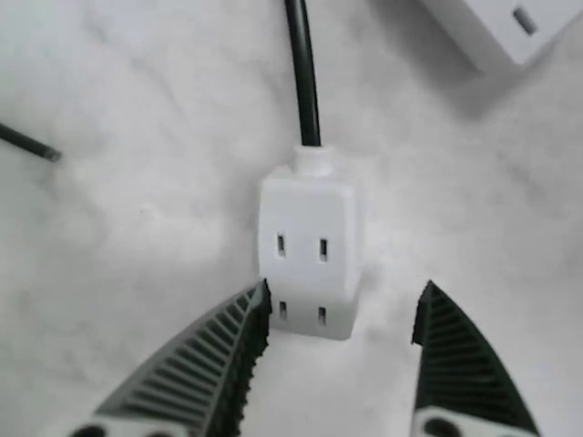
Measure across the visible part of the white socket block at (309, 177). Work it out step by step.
True span ≈ 8.3 cm
Opposite edges: (309, 31), (309, 335)
Apparent span = 335 - 31 = 304 px
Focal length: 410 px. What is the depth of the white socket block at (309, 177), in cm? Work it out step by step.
Distance = focal length * true span / apparent span = 410 * 8.3 / 304 = 11.2 cm
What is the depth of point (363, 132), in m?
0.107
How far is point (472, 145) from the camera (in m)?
0.109
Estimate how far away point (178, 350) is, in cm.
9.6
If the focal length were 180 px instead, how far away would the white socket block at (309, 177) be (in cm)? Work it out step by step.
Distance = focal length * true span / apparent span = 180 * 8.3 / 304 = 4.9 cm
